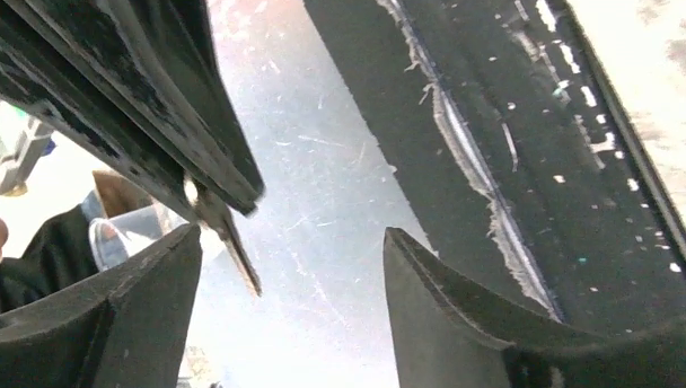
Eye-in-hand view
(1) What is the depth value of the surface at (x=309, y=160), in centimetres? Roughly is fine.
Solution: 34 centimetres
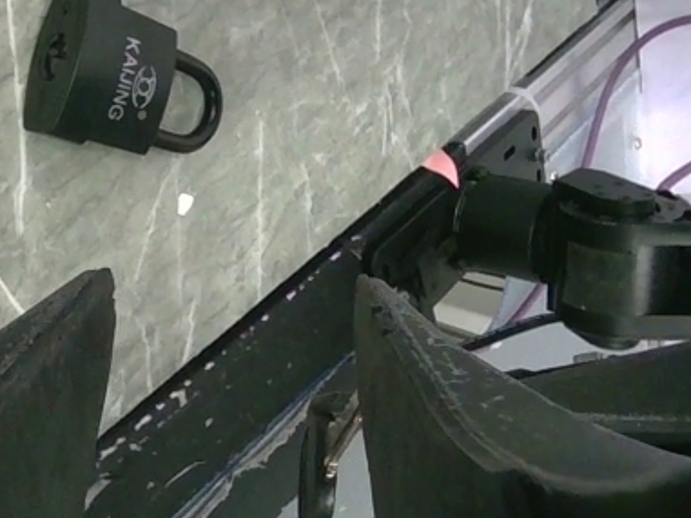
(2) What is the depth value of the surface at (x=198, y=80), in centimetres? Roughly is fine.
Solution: 33 centimetres
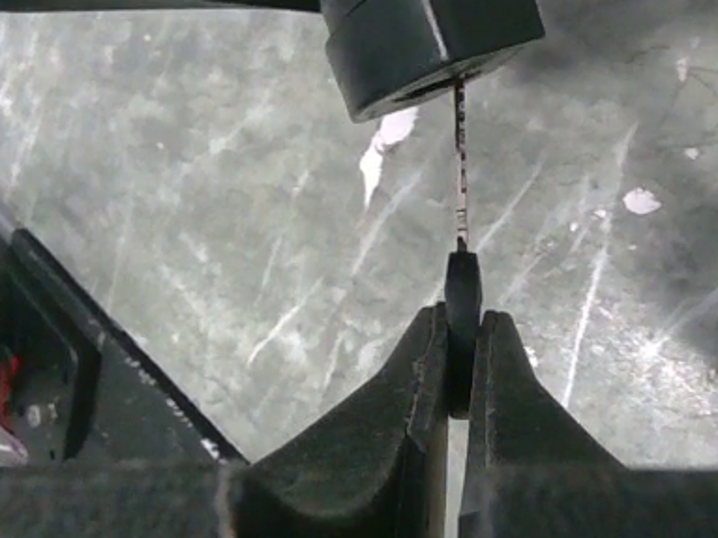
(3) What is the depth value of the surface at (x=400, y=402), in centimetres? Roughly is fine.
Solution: 10 centimetres
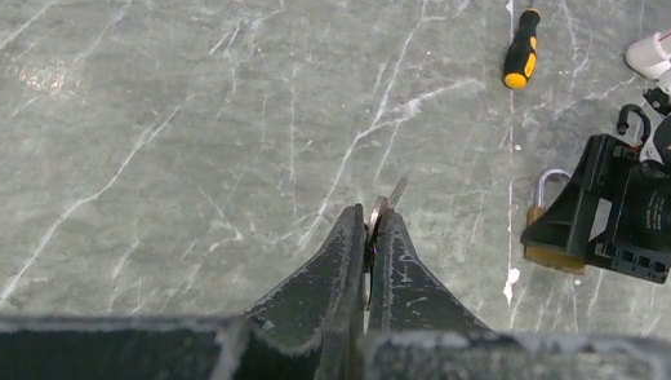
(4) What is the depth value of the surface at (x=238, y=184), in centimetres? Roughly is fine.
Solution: 42 centimetres
